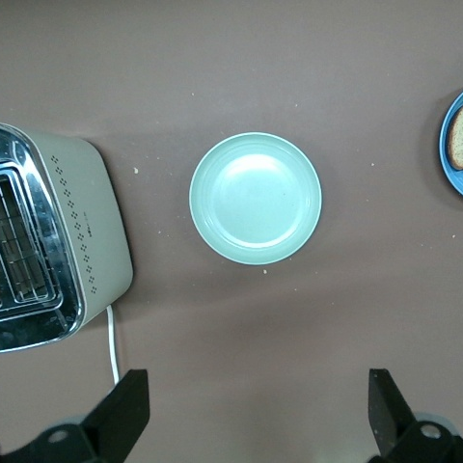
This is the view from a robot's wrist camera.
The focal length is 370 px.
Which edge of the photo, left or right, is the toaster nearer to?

left

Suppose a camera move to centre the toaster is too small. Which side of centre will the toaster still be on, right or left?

left

